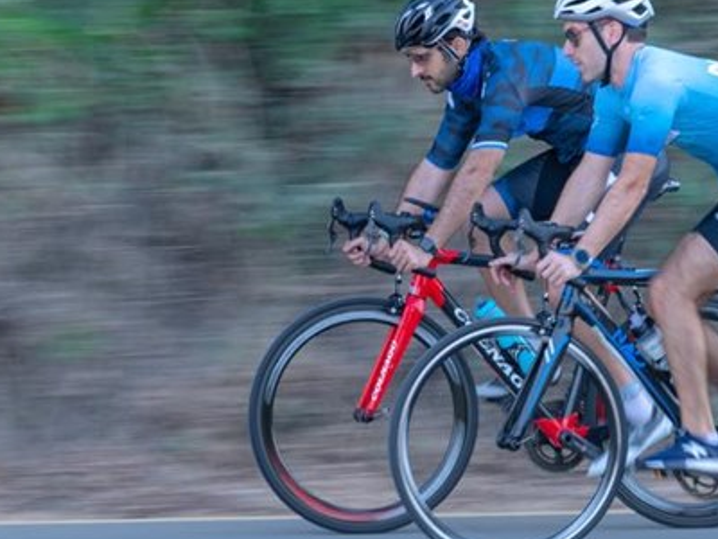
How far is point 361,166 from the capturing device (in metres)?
22.1

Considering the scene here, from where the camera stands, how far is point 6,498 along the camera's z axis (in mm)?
19376

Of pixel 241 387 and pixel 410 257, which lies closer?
pixel 410 257

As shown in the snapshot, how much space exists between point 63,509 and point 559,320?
4.61m

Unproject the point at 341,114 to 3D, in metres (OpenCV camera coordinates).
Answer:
(-0.10, -0.89, 22.23)

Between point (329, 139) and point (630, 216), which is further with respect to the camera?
point (329, 139)

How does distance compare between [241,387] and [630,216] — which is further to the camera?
[241,387]

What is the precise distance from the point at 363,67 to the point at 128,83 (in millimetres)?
1383

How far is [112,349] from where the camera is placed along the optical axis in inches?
830

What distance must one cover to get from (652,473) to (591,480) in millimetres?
3884

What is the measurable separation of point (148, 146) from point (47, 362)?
177 centimetres

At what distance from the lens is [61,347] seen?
68.9ft

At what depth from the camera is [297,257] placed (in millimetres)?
21640

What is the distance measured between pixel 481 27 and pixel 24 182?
291cm

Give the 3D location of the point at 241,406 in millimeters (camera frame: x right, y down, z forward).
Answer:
(-619, 723, 20475)

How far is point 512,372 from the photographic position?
15738 mm

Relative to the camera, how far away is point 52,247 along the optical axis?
21613mm

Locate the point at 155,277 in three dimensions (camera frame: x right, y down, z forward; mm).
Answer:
(-1135, 45, 21663)

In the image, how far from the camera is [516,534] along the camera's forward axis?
16.1 m

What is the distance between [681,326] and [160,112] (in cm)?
764

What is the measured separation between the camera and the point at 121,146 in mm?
22140
